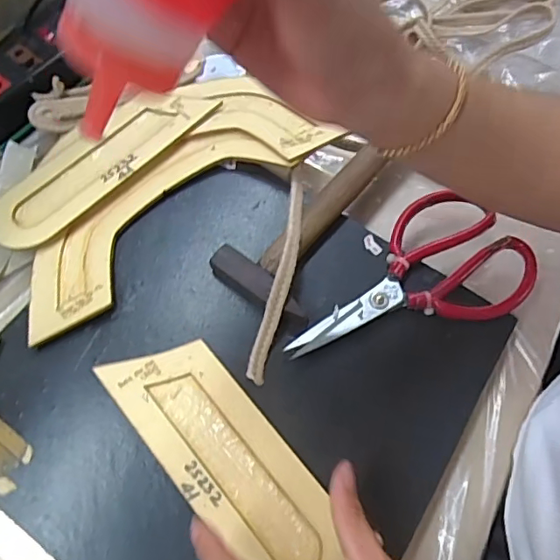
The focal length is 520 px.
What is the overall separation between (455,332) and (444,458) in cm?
8.8

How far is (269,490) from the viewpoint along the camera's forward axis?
33.3 centimetres

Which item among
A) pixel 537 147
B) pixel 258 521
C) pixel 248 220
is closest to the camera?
pixel 537 147

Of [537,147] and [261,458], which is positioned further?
[261,458]

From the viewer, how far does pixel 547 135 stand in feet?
0.941

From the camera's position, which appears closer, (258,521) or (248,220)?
(258,521)

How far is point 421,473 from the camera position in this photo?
0.360 m

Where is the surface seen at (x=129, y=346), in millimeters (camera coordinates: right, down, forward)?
(-106, 47, 369)

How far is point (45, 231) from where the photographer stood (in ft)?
1.315

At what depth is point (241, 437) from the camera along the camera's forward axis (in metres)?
0.345

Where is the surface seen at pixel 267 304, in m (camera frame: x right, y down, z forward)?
(-0.009, 0.017, 0.361)

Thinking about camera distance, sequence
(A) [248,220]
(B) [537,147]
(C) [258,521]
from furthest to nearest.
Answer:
(A) [248,220], (C) [258,521], (B) [537,147]

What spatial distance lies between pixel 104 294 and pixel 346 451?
202 millimetres

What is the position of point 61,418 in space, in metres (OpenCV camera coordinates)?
(-0.146, 0.093, 0.351)

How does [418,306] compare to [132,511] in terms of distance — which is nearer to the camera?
[132,511]

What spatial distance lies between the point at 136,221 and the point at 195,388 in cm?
14.0

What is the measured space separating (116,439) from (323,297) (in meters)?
0.173

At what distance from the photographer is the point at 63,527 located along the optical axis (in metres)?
0.324

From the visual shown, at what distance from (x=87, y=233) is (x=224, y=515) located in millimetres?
229

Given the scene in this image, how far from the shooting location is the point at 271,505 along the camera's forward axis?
329 millimetres

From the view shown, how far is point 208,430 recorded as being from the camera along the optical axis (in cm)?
34.6

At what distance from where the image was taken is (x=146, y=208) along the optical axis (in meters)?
0.413

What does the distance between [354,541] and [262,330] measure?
0.145 m
